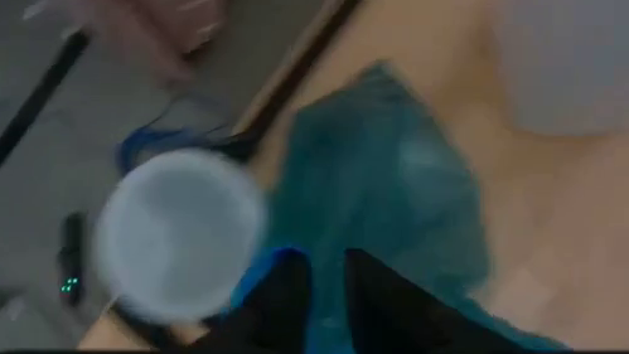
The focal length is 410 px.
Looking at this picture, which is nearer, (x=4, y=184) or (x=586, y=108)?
(x=586, y=108)

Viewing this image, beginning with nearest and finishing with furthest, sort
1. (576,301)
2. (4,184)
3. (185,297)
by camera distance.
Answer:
(185,297) < (576,301) < (4,184)

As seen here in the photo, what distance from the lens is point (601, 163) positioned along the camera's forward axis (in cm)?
43.2

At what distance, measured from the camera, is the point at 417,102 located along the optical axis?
0.45 metres

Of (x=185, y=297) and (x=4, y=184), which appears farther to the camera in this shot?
(x=4, y=184)

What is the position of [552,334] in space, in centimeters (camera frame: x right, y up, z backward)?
(23.6, -15.6, -40.6)

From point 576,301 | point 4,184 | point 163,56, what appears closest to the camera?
point 576,301

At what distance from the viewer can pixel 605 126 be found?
1.439 feet

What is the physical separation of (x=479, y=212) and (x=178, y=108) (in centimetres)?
104.5

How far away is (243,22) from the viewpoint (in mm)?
1255

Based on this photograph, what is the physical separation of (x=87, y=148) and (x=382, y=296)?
1.40m

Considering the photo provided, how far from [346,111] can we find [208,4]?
0.87 metres

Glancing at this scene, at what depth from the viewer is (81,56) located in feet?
4.34

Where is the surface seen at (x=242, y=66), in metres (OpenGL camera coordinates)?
(-0.219, 0.334, -1.237)

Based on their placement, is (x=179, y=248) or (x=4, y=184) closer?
(x=179, y=248)

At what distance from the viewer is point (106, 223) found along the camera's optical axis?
248mm

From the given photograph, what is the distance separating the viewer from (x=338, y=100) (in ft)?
1.39

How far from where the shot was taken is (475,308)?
16.44 inches

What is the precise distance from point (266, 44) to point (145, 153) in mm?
498

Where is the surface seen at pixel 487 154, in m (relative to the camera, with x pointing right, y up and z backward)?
(0.183, 0.024, -0.445)

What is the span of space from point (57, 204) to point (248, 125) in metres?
1.08

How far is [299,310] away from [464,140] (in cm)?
41.6

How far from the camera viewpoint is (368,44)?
0.48m
